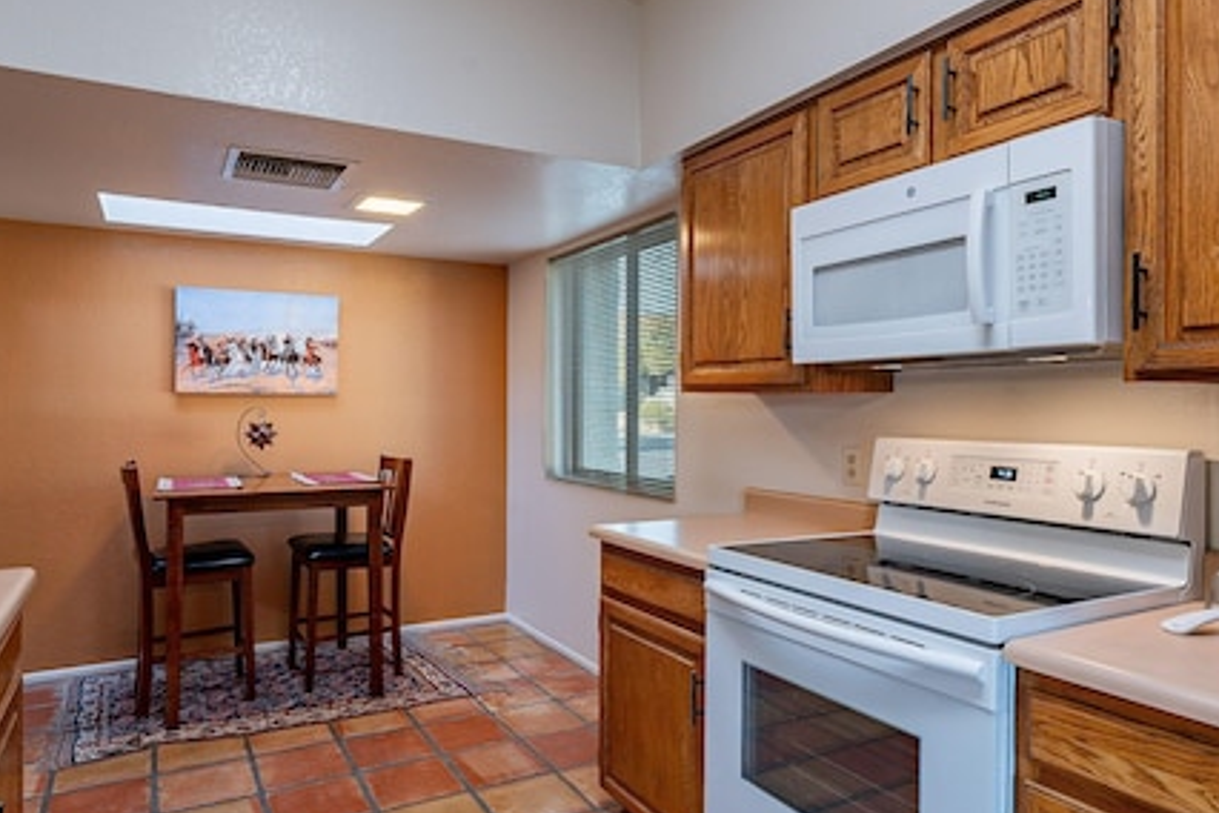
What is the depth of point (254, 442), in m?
4.230
